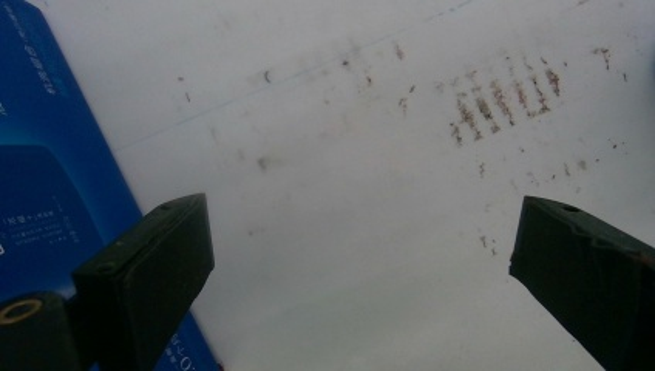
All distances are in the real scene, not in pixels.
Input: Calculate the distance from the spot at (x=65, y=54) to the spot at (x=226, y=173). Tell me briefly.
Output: ~4.5 inches
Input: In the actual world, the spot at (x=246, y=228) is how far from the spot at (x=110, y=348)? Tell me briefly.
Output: Roughly 5.7 inches.
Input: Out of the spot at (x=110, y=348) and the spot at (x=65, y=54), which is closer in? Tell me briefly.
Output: The spot at (x=110, y=348).
